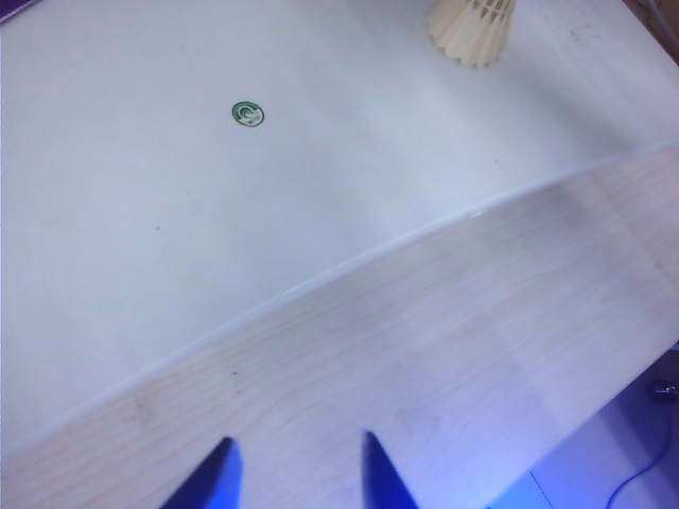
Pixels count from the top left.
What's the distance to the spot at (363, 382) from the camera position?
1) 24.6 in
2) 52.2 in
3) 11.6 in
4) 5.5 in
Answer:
3
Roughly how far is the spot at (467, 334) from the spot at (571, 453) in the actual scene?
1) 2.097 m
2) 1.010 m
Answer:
2
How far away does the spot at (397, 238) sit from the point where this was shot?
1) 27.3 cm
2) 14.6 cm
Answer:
1
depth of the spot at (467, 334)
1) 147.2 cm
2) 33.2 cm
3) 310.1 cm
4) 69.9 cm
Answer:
2
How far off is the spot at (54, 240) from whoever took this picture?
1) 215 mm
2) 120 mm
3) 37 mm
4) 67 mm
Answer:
1
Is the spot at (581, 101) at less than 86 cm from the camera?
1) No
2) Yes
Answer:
2
